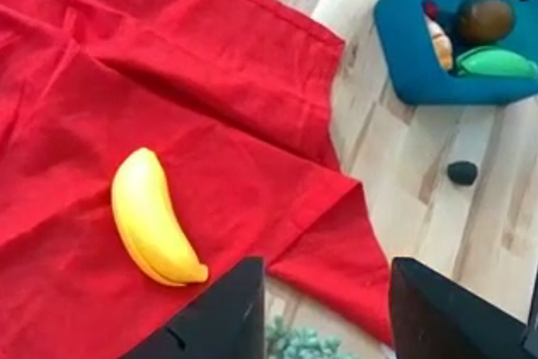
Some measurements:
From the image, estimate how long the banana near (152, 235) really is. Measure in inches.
~3.5 in
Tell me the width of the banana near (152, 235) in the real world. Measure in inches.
~1.4 in
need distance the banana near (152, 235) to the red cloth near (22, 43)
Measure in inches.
~6.2 in
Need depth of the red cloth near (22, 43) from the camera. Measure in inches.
~14.4 in
